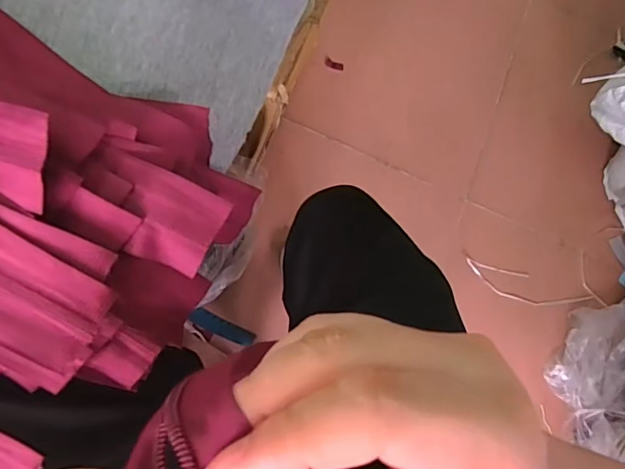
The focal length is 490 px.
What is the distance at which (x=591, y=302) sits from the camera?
3.351 feet

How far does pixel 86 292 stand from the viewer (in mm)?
224

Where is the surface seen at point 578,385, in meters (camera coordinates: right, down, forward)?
(0.555, 0.314, 0.947)

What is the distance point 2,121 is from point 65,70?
2.09 inches

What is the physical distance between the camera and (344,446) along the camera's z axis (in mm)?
120

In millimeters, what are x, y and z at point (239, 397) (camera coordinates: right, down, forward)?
(-20, 47, 139)

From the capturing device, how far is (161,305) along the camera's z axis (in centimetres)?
25.5

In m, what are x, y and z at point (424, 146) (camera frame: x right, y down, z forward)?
(0.252, -0.193, 1.088)

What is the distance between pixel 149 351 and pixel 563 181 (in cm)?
106.4

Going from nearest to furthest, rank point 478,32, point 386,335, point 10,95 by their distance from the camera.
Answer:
point 386,335
point 10,95
point 478,32

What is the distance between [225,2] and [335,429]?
252mm

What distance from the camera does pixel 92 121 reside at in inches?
9.40

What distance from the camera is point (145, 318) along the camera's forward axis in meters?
0.249

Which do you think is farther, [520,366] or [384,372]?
[520,366]

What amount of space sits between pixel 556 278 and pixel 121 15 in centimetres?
102.4

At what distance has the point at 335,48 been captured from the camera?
1091 mm

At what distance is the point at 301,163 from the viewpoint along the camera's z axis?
1.018m

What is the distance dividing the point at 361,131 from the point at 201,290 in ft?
2.834

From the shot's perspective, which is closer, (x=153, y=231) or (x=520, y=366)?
(x=153, y=231)

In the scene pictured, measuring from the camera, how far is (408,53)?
3.693 ft

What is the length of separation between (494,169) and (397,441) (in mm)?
1045

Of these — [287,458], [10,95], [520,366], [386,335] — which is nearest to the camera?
[287,458]

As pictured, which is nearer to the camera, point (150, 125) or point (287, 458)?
point (287, 458)
